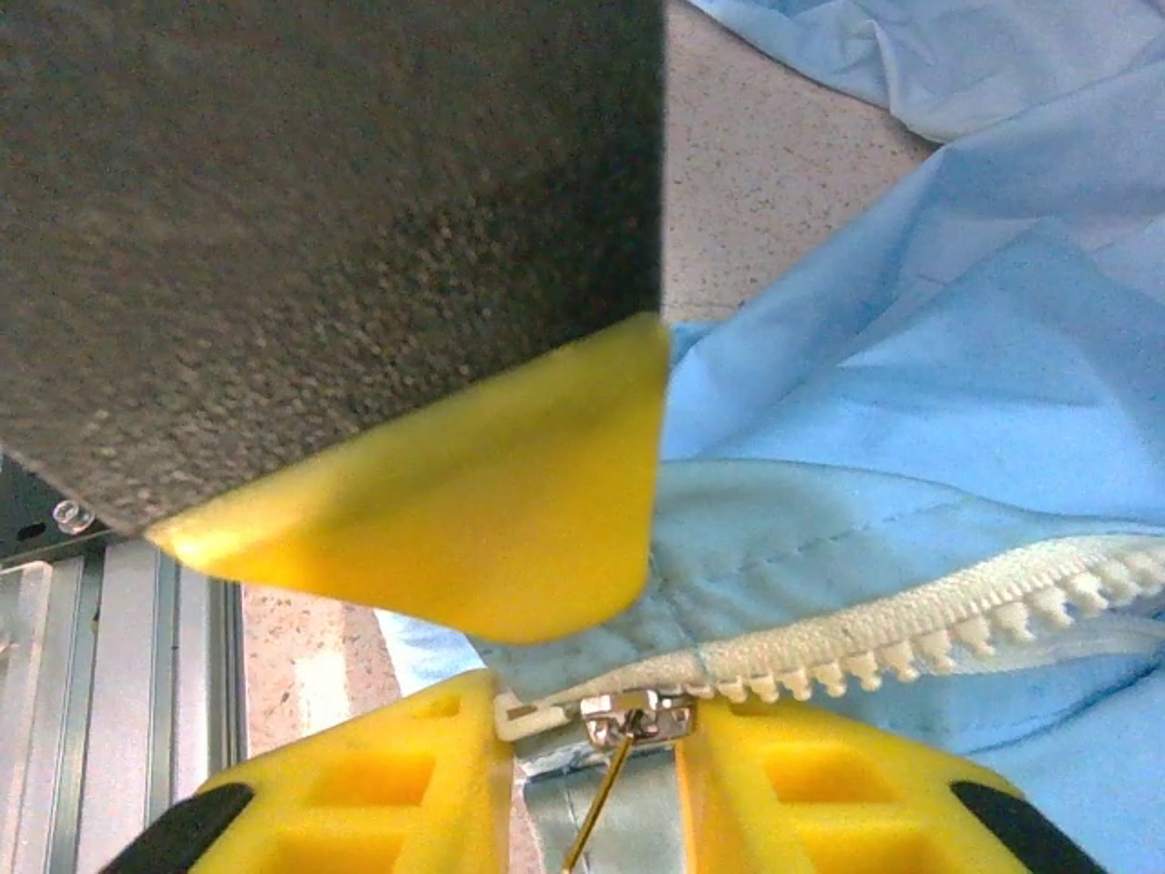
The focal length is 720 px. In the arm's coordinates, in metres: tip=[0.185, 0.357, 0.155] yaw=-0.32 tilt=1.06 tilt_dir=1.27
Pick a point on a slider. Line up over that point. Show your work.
Slider: at (634, 718)
Going straight down, the gripper lands at: (595, 709)
Offset right in the image ≈ 0.005 m
Offset up in the image ≈ -0.005 m
Image right, in the arm's axes = (cos(yaw), sin(yaw)) = (cos(-0.32), sin(-0.32)) = (0.949, -0.315)
Image up, in the arm's axes = (-sin(yaw), cos(yaw)) = (0.315, 0.949)
Move = offset right · image right + offset up · image up = 0.005 · (0.949, -0.315) + (-0.005) · (0.315, 0.949) = (0.003, -0.006) m
Target = tip + move = (0.185, 0.357) + (0.003, -0.006) = (0.188, 0.351) m
Distance to move = √(0.003² + (-0.006)²) = 0.007 m
Lined up before moving (within 0.02 m)? 0.007 < 0.02, so yes
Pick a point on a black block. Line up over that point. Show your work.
Black block: at (328, 219)
Going straight down, the gripper lands at: (595, 709)
Offset right in the image ≈ -0.010 m
Offset up in the image ≈ 0.005 m
Image right, in the arm's axes = (cos(yaw), sin(yaw)) = (cos(-0.32), sin(-0.32)) = (0.949, -0.315)
Image up, in the arm's axes = (-sin(yaw), cos(yaw)) = (0.315, 0.949)
Move = offset right · image right + offset up · image up = -0.010 · (0.949, -0.315) + 0.005 · (0.315, 0.949) = (-0.008, 0.008) m
Target = tip + move = (0.185, 0.357) + (-0.008, 0.008) = (0.177, 0.365) m
Distance to move = √((-0.008)² + 0.008²) = 0.011 m
Lined up before moving (within 0.02 m)? 0.011 < 0.02, so yes
